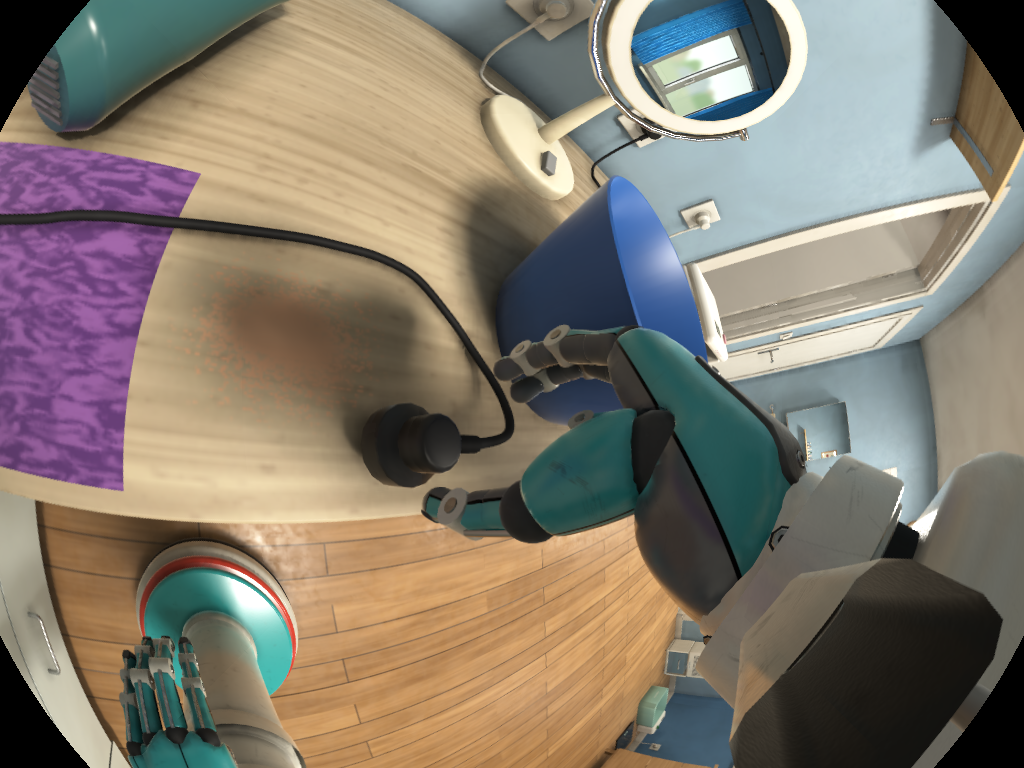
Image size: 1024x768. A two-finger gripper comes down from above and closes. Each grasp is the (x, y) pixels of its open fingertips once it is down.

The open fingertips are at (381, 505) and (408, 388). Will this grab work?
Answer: Yes

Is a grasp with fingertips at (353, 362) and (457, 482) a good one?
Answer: No

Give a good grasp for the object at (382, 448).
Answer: [[388, 381], [402, 510]]

